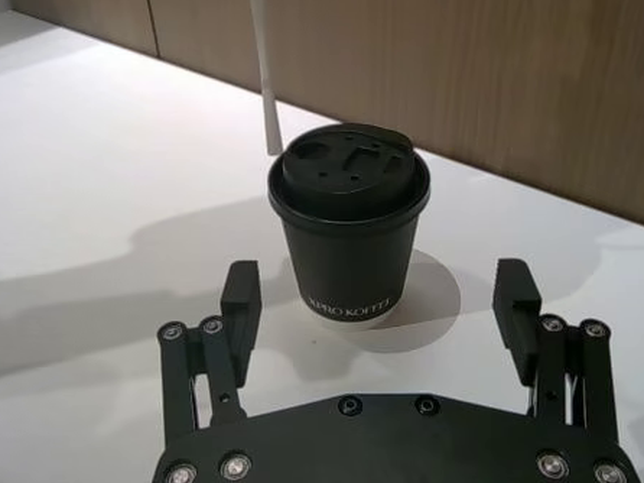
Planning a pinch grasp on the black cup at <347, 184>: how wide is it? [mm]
70mm
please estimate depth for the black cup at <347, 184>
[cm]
About 28.9cm from the camera.
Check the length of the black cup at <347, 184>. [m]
Around 0.114m long.
